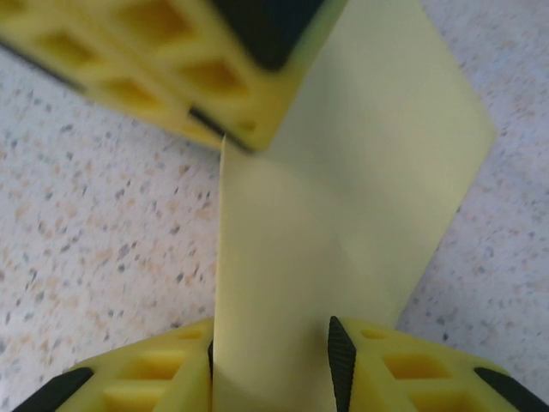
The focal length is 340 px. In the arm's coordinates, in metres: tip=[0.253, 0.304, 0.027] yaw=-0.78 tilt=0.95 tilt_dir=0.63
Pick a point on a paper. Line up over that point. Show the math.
Paper: at (343, 189)
Where the gripper would land: (280, 334)
Offset right in the image ≈ 0.020 m
Offset up in the image ≈ 0.045 m
Image right, in the arm's axes = (cos(yaw), sin(yaw)) = (cos(-0.78), sin(-0.78)) = (0.711, -0.703)
Image up, in the arm's axes = (-sin(yaw), cos(yaw)) = (0.703, 0.711)
Move = offset right · image right + offset up · image up = 0.020 · (0.711, -0.703) + 0.045 · (0.703, 0.711) = (0.046, 0.018) m
Target = tip + move = (0.253, 0.304) + (0.046, 0.018) = (0.299, 0.322) m
Length of the move = √(0.046² + 0.018²) = 0.049 m
Lined up to begin with (within 0.02 m)? 0.049 ≥ 0.02, so no
